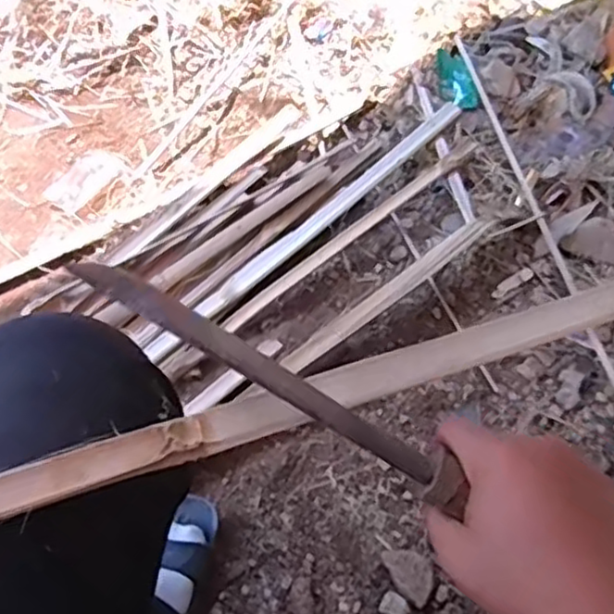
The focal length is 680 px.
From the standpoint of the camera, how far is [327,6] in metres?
1.160

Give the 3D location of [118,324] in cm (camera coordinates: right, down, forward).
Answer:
(-24.3, 2.2, 87.6)

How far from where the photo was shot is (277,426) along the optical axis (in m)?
0.385

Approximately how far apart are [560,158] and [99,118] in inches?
28.75

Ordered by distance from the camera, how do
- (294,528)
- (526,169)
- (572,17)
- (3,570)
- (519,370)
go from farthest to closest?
(572,17), (526,169), (519,370), (294,528), (3,570)

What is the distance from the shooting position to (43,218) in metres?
1.007

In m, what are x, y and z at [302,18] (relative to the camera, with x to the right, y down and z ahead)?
(-0.008, -0.502, 1.167)

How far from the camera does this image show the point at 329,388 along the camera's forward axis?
38.7 cm

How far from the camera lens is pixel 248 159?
1017mm

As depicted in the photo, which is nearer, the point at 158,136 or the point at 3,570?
the point at 3,570

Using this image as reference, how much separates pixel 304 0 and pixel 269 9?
6.3cm

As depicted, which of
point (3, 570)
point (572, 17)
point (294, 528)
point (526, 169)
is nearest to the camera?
point (3, 570)

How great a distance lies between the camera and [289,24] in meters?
1.166

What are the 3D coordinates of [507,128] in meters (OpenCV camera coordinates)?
(0.303, -0.270, 1.028)

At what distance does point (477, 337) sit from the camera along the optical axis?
1.301 feet

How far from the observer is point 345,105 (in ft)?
3.608

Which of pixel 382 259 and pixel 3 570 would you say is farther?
pixel 382 259

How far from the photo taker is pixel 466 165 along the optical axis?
1.013 m

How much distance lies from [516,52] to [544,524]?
0.927 metres

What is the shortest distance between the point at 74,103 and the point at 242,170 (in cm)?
34.6

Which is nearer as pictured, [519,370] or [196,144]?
[519,370]

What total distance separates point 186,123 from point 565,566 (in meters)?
0.940

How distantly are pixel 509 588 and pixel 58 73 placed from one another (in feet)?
3.642
